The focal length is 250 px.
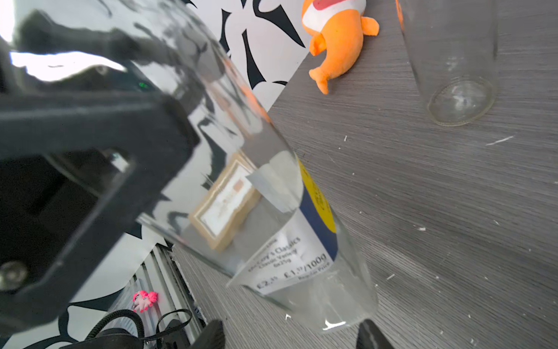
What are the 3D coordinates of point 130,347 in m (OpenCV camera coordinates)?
(-0.159, 0.174, 0.274)

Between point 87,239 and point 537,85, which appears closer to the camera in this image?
point 87,239

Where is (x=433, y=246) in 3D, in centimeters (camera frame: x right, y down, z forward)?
(15.2, 6.6, 23.4)

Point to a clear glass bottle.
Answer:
[243, 148]

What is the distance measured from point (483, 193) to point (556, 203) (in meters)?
0.049

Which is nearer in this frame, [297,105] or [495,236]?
[495,236]

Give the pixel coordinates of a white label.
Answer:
(290, 250)

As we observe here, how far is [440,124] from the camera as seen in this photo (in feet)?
0.967

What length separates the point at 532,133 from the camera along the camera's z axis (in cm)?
23.2

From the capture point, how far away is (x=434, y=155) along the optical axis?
0.927 ft

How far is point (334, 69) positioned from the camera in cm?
44.0

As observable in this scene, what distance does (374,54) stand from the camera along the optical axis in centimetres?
44.5

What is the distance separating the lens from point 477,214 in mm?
226

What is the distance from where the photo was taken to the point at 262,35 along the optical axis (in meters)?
0.583

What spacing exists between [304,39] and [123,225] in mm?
660

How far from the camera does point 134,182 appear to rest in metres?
0.066

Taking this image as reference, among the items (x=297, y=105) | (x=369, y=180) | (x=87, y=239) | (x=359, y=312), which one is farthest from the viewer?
(x=297, y=105)

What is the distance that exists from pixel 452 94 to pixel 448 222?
0.400ft
